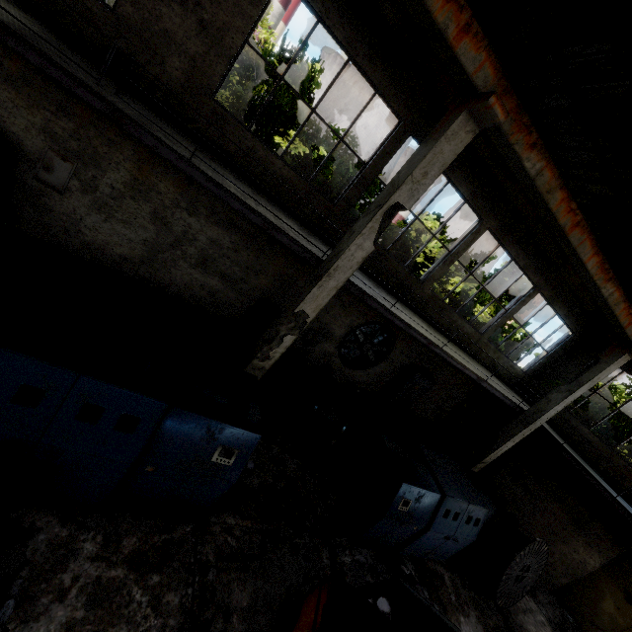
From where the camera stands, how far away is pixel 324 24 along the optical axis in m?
6.60

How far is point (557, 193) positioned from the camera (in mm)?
6398

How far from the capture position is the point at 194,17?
6.07 m

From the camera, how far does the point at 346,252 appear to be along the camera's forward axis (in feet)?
19.9

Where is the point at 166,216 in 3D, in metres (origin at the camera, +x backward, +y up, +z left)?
(-7.82, 2.45, 3.70)

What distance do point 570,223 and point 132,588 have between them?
9954 millimetres

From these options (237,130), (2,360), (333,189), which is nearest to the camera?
(2,360)

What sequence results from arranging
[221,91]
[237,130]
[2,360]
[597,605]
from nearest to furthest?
[2,360] < [237,130] < [597,605] < [221,91]

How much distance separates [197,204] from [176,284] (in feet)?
7.62

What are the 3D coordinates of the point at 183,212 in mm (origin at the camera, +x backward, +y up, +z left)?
(-7852, 2564, 3300)

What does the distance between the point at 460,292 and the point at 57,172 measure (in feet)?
56.1

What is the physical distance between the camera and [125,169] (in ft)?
23.4

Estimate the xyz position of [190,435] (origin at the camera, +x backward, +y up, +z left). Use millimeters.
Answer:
(-4383, -1664, 1746)

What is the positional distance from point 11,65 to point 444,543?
13.8m

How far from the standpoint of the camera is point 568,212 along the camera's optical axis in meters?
6.71

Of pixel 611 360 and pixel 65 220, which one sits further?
pixel 611 360

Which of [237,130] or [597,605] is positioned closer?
[237,130]

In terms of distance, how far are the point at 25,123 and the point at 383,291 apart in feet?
30.0

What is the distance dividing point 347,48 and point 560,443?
13.5 meters

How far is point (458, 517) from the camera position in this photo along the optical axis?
7711 millimetres

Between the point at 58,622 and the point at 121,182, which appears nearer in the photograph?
the point at 58,622

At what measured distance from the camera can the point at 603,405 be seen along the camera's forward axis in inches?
583

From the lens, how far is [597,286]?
8133 millimetres
